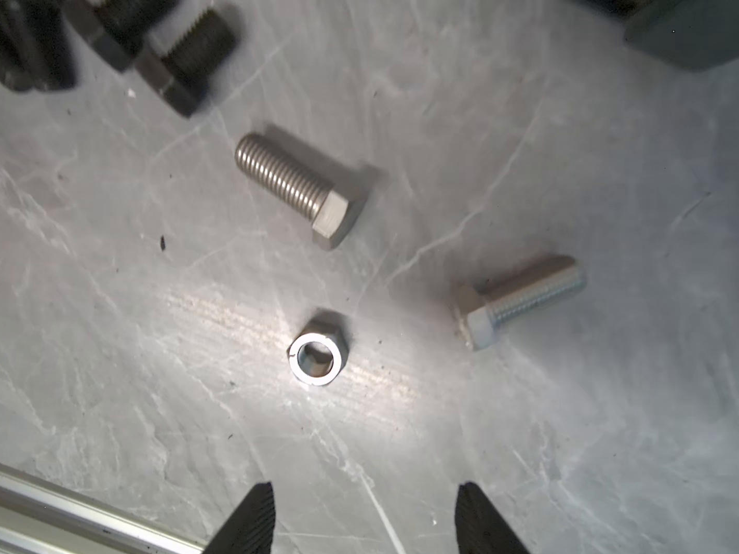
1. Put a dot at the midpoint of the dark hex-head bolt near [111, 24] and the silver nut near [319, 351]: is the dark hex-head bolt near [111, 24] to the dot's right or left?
left
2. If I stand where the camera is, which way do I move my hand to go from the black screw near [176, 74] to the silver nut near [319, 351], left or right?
right
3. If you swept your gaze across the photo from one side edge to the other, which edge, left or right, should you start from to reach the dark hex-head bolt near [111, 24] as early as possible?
left
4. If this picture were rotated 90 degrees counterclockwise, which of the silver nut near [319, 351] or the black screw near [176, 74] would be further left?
the black screw
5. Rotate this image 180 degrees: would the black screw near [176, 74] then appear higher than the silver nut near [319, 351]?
no
